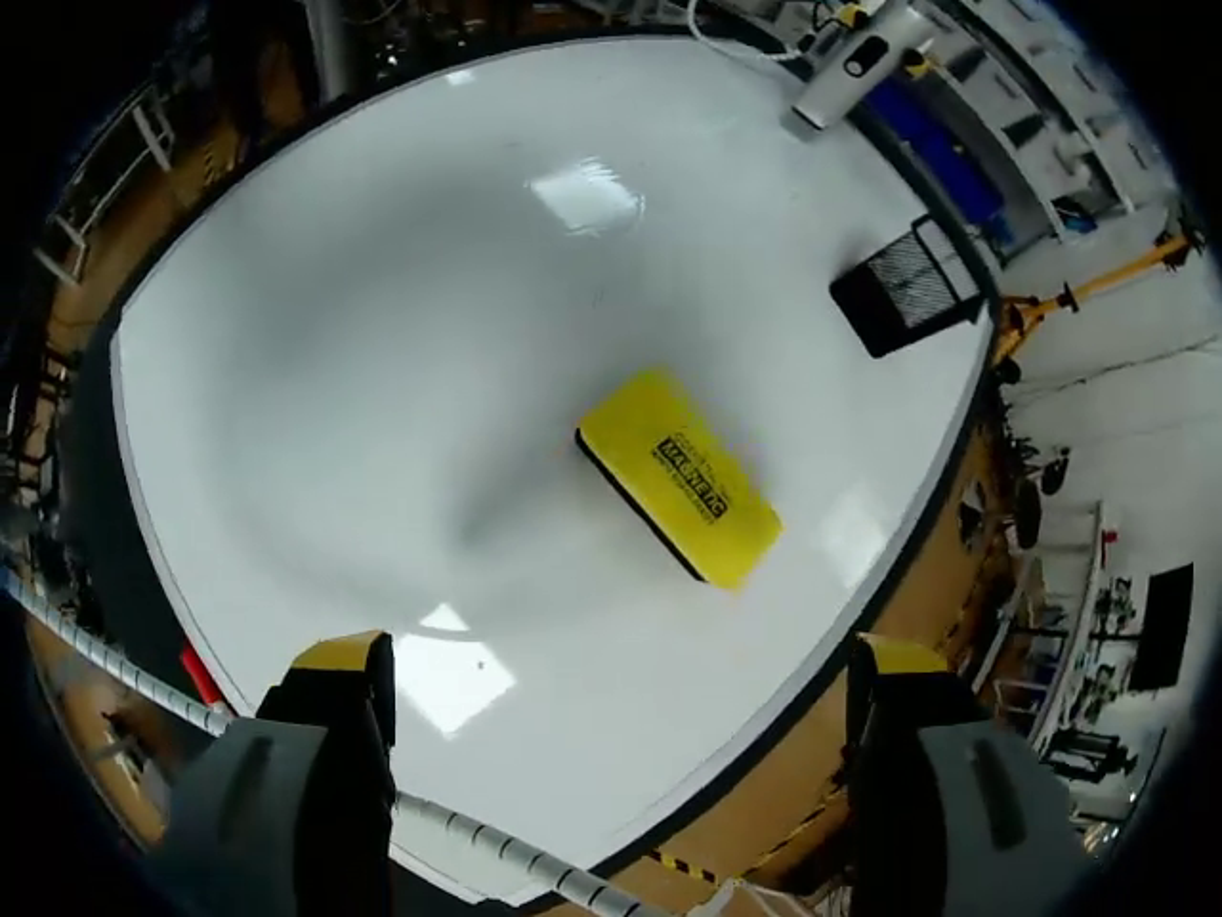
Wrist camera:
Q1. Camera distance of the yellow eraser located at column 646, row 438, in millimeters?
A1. 185mm

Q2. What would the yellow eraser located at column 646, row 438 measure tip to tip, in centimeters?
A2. 10.9cm

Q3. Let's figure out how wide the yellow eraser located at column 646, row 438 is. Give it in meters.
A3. 0.050m

